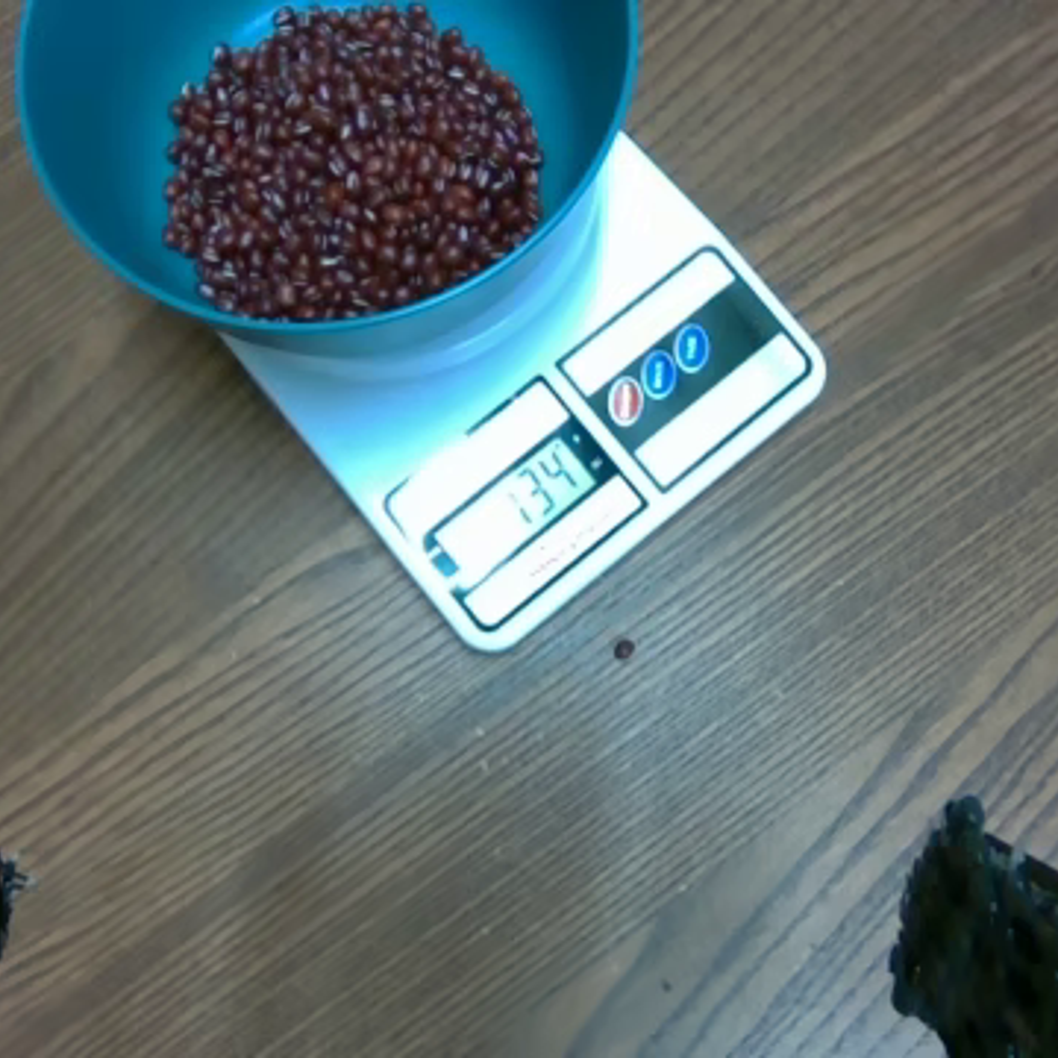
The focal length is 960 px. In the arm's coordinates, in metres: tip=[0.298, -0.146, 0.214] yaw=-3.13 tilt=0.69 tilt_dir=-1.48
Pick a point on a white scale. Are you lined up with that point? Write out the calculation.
White scale: at (536, 436)
Going straight down, the gripper lands at: (509, 790)
Gap right in the picture ≈ 0.008 m
Gap up in the picture ≈ 0.112 m
Picture right, in the arm's axes = (cos(yaw), sin(yaw)) = (cos(-3.13), sin(-3.13)) = (-1.000, -0.012)
Picture up, in the arm's axes = (-sin(yaw), cos(yaw)) = (0.012, -1.000)
Move = gap right × picture right + gap up × picture up = 0.008 × (-1.000, -0.012) + 0.112 × (0.012, -1.000) = (-0.007, -0.112) m
New position = tip + move = (0.298, -0.146) + (-0.007, -0.112) = (0.291, -0.258) m
Length of the move = √((-0.007)² + (-0.112)²) = 0.112 m
Lined up (within 0.02 m)? 0.112 ≥ 0.02, so no
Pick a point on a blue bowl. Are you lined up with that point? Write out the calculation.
Blue bowl: at (110, 54)
Going straight down, the gripper lands at: (509, 790)
Gap right in the picture ≈ -0.118 m
Gap up in the picture ≈ 0.211 m
Picture right, in the arm's axes = (cos(yaw), sin(yaw)) = (cos(-3.13), sin(-3.13)) = (-1.000, -0.012)
Picture up, in the arm's axes = (-sin(yaw), cos(yaw)) = (0.012, -1.000)
Move = gap right × picture right + gap up × picture up = -0.118 × (-1.000, -0.012) + 0.211 × (0.012, -1.000) = (0.121, -0.210) m
New position = tip + move = (0.298, -0.146) + (0.121, -0.210) = (0.419, -0.356) m
Length of the move = √(0.121² + (-0.210)²) = 0.242 m
Lined up (within 0.02 m)? 0.242 ≥ 0.02, so no
